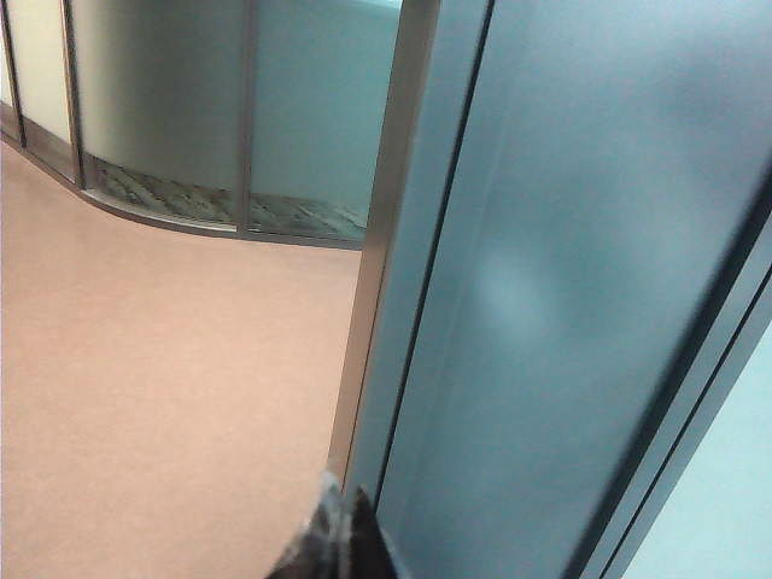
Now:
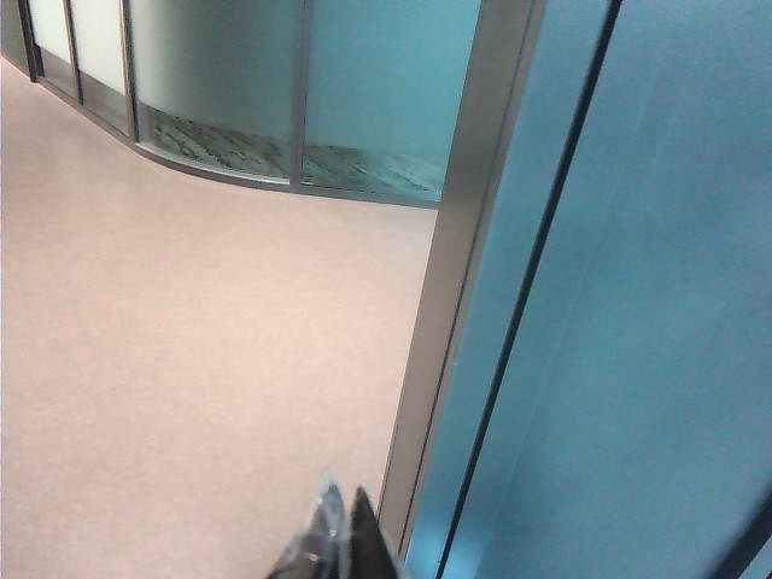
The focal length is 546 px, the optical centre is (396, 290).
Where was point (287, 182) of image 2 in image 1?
[234, 229]
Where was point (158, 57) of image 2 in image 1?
[104, 108]
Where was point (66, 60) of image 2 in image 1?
[8, 103]
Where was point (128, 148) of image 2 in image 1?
[74, 195]
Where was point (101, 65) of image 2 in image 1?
[44, 111]
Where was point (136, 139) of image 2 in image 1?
[82, 186]
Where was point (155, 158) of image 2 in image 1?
[102, 206]
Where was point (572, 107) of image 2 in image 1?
[396, 399]
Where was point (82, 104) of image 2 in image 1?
[25, 147]
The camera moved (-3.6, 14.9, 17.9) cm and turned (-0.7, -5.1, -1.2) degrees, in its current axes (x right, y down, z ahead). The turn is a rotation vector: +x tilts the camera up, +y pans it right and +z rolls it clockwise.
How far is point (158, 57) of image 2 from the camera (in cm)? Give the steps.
In image 1: (104, 108)
Lens distortion: small
Corrected for the turn = (104, 108) rotated by (0.7, 5.1, 1.2) degrees = (166, 103)
Shift in y = 103 − 57 = 46 px
Pixels from centre = 103 − 290 = -187 px
Depth = (focal length × move down − pixels from centre × move ahead) / shift = (546 × 14.9 − (-187) × 17.9) / 46 = (8135.4 − (-3347.3)) / 46 = 11482.7 / 46 = 249.6 cm
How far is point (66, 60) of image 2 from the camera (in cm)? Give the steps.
In image 1: (8, 103)
Lens distortion: small
Corrected for the turn = (8, 103) rotated by (0.7, 5.1, 1.2) degrees = (79, 99)
Shift in y = 99 − 60 = 39 px
Pixels from centre = 99 − 290 = -191 px
Depth = (focal length × move down − pixels from centre × move ahead) / shift = (546 × 14.9 − (-191) × 17.9) / 39 = (8135.4 − (-3418.9)) / 39 = 11554.3 / 39 = 296.3 cm
